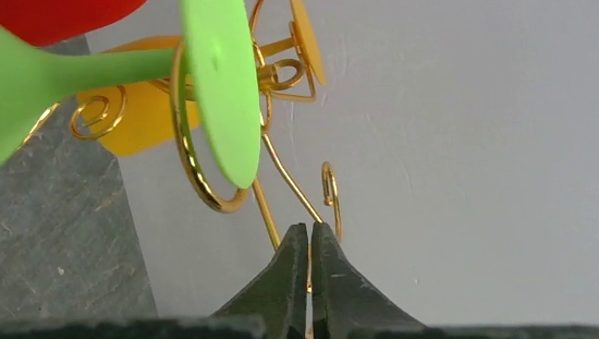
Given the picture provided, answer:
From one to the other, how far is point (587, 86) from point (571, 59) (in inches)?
1.51

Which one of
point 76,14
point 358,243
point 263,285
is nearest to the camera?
point 263,285

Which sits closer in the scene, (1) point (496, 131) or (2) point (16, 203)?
(2) point (16, 203)

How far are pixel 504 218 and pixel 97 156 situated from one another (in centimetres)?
52.6

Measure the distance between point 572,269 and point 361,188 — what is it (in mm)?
288

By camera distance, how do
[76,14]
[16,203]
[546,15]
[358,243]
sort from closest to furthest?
[76,14], [16,203], [546,15], [358,243]

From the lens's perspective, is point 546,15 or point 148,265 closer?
point 546,15

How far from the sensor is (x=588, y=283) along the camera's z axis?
0.579 metres

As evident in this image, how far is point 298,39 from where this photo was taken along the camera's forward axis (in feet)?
1.059

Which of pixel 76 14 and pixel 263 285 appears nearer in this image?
pixel 263 285

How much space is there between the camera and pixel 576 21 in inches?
21.32

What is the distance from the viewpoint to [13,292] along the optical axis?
457 mm

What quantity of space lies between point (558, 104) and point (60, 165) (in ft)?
1.937

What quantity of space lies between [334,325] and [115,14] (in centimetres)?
25.2

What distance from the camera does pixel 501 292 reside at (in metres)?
0.606

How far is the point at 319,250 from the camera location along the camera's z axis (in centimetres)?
11.4

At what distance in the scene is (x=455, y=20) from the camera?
22.41 inches

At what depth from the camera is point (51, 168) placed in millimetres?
530

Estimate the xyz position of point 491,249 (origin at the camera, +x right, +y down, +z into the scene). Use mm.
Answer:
(251, 103, 600)

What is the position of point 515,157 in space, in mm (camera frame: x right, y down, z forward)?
(271, -15, 577)

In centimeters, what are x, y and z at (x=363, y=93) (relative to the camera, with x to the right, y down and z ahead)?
(8.3, -9.8, 60.6)

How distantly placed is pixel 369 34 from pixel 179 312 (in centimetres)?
48.8

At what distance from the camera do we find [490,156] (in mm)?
584
